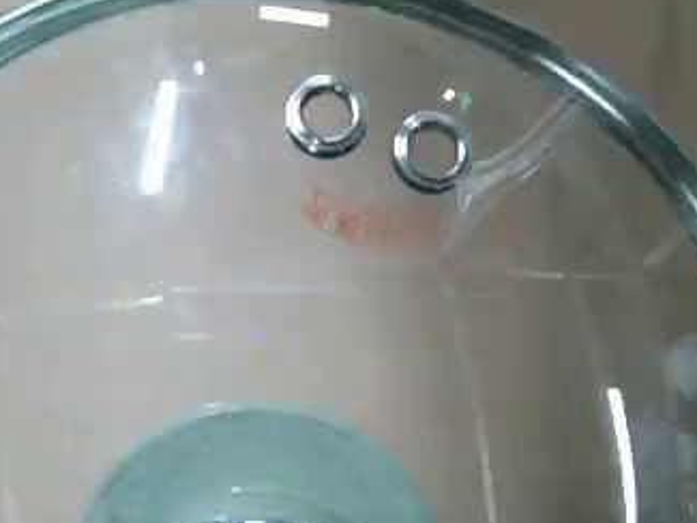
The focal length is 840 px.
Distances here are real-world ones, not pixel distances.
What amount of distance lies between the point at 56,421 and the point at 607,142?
346 mm

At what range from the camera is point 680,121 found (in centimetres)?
49.0

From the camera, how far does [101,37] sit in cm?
19.9

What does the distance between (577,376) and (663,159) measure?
0.269 m

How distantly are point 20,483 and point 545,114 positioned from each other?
0.419 meters

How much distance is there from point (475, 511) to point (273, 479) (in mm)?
359

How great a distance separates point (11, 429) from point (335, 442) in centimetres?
38.1

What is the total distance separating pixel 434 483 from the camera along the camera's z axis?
18.41 inches

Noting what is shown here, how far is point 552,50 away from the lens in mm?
193

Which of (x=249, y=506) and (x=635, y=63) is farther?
(x=635, y=63)

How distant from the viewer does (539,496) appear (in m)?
0.470

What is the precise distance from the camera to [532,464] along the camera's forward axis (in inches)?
18.30

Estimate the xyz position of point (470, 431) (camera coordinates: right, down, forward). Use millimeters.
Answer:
(68, 95, 463)

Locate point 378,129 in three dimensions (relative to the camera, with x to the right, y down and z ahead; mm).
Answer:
(8, -35, 228)

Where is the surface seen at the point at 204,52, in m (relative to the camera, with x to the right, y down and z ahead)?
(-0.036, -0.051, 0.207)

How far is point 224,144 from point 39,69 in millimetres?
52

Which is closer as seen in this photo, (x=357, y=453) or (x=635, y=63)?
(x=357, y=453)

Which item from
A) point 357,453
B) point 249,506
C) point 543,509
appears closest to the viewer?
point 249,506

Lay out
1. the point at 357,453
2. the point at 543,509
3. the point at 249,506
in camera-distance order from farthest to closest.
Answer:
1. the point at 543,509
2. the point at 357,453
3. the point at 249,506

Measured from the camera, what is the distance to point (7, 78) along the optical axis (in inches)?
8.59

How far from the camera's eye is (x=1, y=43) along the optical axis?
0.580 ft

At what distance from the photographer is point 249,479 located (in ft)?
0.476
